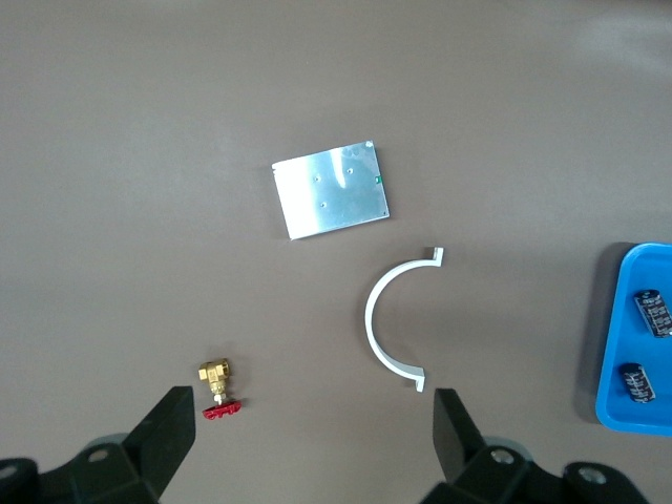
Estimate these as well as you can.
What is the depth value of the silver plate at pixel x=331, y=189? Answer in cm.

51.4cm

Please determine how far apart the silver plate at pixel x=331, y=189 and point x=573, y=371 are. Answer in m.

0.432m

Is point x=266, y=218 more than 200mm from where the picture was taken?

yes

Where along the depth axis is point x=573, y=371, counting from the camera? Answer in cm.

58.0cm

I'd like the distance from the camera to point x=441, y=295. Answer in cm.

56.8cm

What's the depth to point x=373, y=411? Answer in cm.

58.4cm

